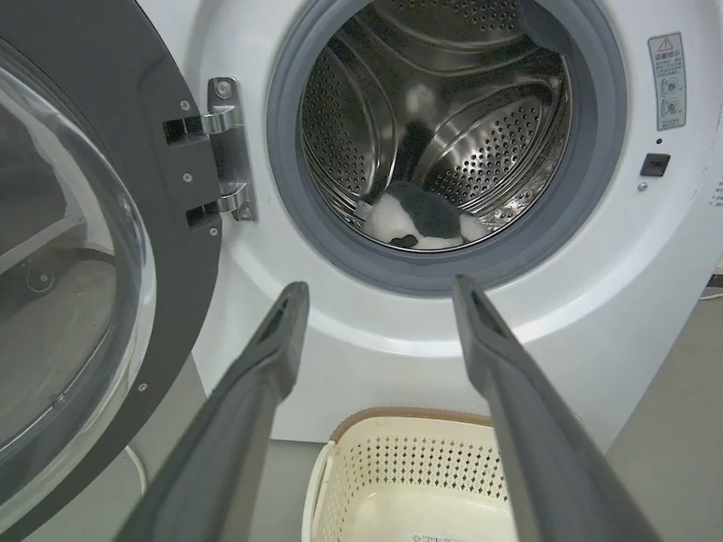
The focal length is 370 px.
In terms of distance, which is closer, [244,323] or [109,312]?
[109,312]

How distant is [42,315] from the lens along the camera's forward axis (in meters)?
0.28

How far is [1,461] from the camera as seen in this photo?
264mm

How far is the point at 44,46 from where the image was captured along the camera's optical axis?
0.21m

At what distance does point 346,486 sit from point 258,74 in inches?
20.21

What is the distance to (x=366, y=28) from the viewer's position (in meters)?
0.38

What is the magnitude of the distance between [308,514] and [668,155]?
1.642 ft

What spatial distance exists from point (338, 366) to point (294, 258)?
16.0 centimetres

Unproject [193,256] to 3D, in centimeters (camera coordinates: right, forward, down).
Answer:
(-15.6, 34.5, -1.4)

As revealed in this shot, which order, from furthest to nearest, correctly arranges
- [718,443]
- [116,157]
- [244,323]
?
[718,443] > [244,323] > [116,157]

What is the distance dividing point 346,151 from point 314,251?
140mm

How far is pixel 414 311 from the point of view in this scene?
0.46 metres

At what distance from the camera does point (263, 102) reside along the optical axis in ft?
1.14

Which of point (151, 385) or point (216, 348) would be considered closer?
point (151, 385)

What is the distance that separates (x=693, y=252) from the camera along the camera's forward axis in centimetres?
35.7

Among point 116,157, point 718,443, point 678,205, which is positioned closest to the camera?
point 116,157

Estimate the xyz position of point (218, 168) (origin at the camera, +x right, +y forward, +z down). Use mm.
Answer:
(-145, 374, -104)

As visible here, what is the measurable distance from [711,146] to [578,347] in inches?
9.88

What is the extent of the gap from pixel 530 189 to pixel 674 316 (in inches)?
8.67

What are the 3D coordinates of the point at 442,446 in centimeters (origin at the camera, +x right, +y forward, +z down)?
(11.3, 51.7, 24.8)

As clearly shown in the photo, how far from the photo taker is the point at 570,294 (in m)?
0.42

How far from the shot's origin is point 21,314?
277 mm

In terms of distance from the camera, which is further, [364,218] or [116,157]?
[364,218]
